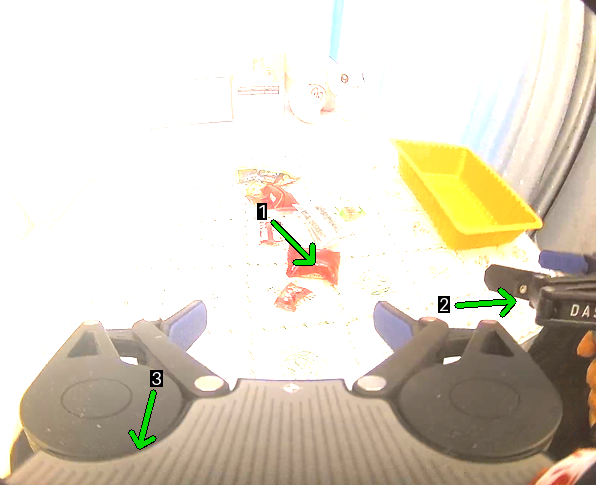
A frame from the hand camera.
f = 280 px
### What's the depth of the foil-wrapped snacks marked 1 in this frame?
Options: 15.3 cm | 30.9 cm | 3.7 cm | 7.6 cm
30.9 cm

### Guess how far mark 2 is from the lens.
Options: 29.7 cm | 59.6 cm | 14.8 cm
29.7 cm

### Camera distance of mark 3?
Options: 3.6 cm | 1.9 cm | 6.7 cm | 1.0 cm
3.6 cm

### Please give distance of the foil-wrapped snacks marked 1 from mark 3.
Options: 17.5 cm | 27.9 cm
27.9 cm

